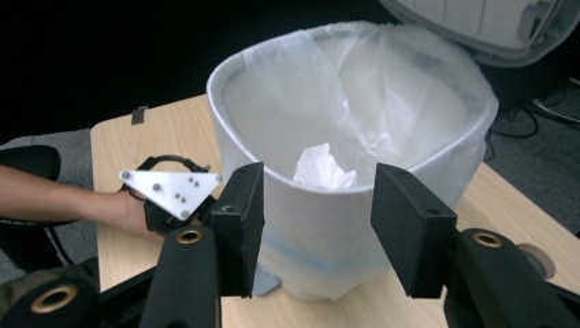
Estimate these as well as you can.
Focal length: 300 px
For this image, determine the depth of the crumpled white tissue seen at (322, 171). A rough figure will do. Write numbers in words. Thirty-three centimetres.
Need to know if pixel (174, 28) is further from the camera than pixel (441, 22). Yes.
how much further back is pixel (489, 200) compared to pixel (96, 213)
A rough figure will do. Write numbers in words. Eleven centimetres.
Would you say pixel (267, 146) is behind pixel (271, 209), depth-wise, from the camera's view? Yes.
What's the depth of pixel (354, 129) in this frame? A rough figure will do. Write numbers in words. Thirty-three centimetres.
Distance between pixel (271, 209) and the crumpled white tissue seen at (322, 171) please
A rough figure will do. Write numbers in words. Fourteen centimetres.
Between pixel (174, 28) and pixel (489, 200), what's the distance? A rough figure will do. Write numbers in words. One hundred thirteen centimetres.
